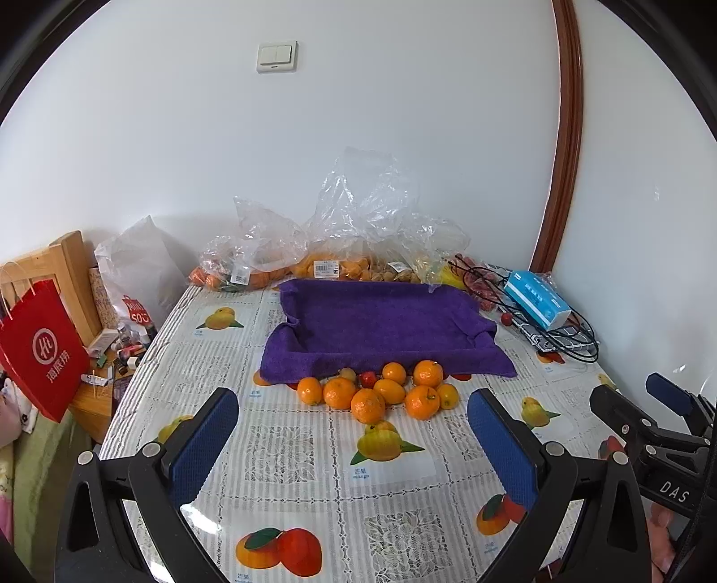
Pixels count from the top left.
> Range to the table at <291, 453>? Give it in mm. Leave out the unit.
268
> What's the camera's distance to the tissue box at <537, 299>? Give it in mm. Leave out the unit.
503
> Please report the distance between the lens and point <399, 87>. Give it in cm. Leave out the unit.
46.9
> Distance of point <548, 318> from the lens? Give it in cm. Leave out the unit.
47.7
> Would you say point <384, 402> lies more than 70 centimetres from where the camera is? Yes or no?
no
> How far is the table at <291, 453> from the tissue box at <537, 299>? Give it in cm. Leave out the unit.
55.2
